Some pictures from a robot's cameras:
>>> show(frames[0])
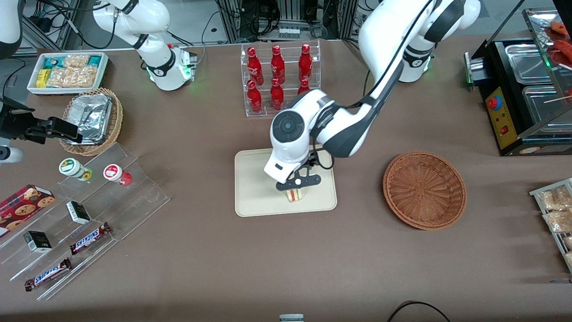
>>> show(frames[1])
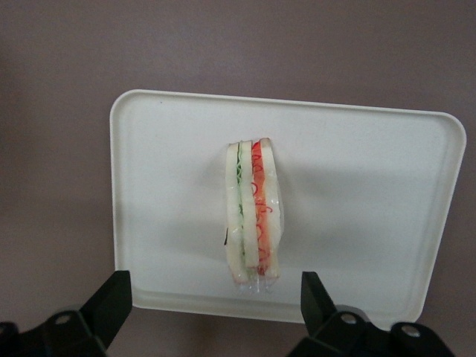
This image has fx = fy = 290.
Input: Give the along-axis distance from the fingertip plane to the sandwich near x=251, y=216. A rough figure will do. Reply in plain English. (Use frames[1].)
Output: About 91 millimetres along the axis.
